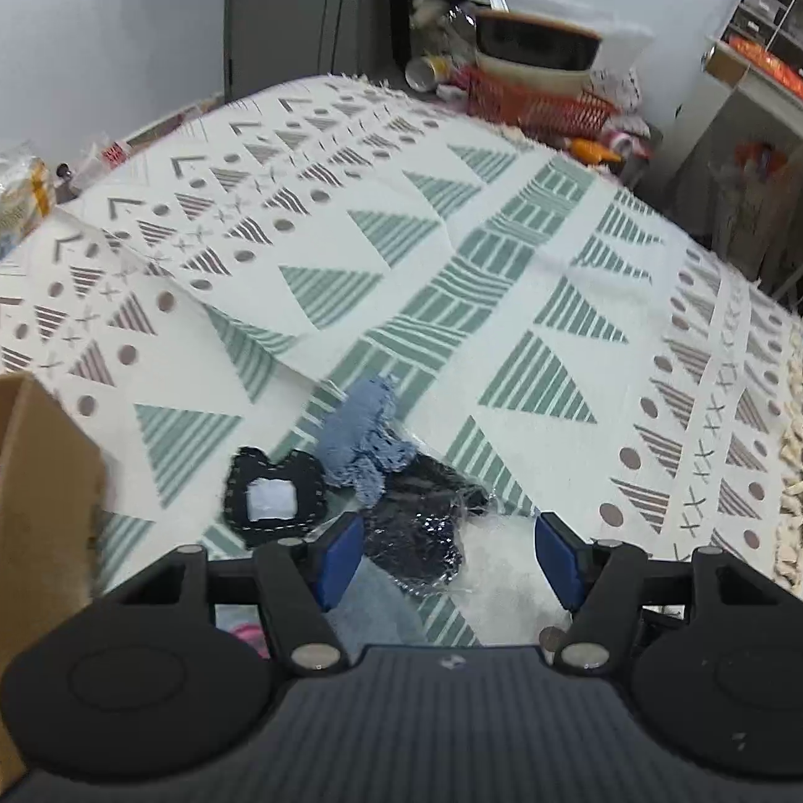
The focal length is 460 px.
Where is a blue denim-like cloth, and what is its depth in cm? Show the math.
Position in the image: (357, 447)
Endpoints: (331, 486), (395, 406)
Apparent span = sqrt((395 - 331)^2 + (486 - 406)^2) = 102 px
Actual span ≈ 5.2 cm
Depth = focal length * actual span / apparent span = 460 * 5.2 / 102 = 23.5 cm
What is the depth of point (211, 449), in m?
0.241
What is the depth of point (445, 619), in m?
0.216
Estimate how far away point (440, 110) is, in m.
0.488
